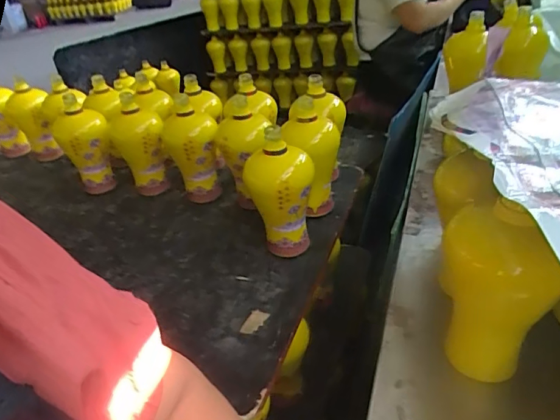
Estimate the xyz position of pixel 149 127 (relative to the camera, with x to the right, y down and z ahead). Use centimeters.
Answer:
(-23.7, -15.0, 84.5)

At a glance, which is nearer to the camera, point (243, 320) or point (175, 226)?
point (243, 320)

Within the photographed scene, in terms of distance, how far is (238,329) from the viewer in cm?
63.1

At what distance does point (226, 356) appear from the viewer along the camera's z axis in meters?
0.591

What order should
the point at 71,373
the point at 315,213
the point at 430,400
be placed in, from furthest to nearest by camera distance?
the point at 315,213, the point at 430,400, the point at 71,373

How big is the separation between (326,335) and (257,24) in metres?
1.158

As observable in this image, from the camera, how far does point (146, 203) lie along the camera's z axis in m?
0.917

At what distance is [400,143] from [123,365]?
3.421 ft

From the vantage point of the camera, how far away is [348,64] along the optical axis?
4.802 ft

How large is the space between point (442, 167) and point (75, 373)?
434 millimetres

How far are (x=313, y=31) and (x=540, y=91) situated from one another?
102.1 centimetres

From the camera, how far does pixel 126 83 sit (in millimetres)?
1698

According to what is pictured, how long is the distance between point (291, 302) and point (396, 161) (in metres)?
0.726

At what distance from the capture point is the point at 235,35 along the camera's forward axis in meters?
1.686

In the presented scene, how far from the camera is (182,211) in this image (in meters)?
0.870

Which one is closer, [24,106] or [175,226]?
[175,226]

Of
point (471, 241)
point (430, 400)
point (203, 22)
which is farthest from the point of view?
point (203, 22)

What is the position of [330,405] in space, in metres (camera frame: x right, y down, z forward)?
(0.085, 0.326, 0.776)

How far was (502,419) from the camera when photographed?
0.416 meters

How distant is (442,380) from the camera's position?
1.477 feet

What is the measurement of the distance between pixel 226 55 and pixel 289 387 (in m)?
1.434

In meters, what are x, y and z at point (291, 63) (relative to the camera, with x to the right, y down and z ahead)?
(0.041, -0.529, 1.674)

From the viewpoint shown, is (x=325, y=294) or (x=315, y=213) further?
(x=325, y=294)
